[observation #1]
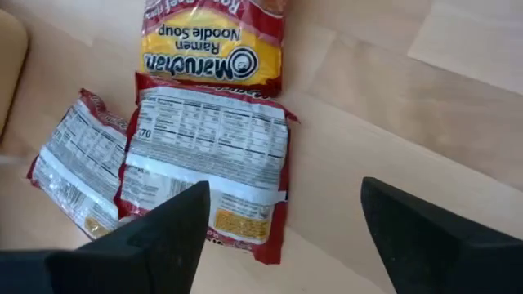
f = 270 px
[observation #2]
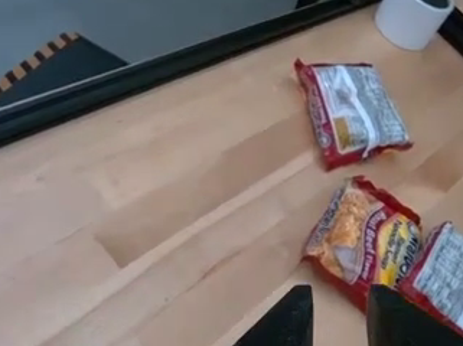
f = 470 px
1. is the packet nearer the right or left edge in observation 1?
Left.
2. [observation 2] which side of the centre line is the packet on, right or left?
Right.
